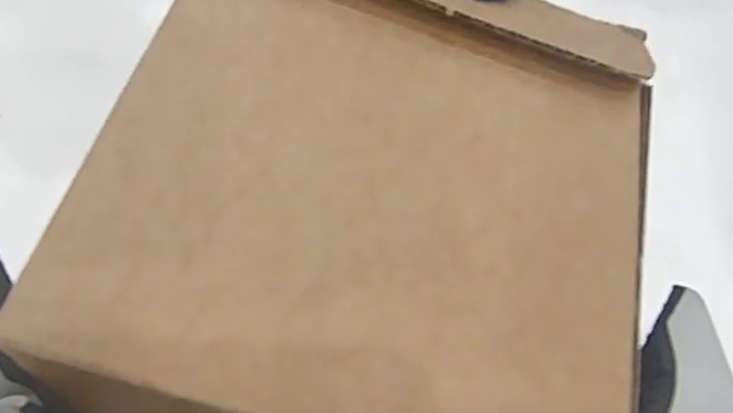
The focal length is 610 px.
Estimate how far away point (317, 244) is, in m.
0.083
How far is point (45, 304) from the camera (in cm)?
7.4
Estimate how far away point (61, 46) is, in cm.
18.4
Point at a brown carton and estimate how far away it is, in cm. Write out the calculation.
Pixel: (335, 261)
Opposite edges: (98, 136), (634, 335)
Apparent span = sqrt((634 - 98)^2 + (335 - 136)^2) = 572 px
Actual span ≈ 8.1 cm
Depth = focal length * actual span / apparent span = 610 * 8.1 / 572 = 8.6 cm
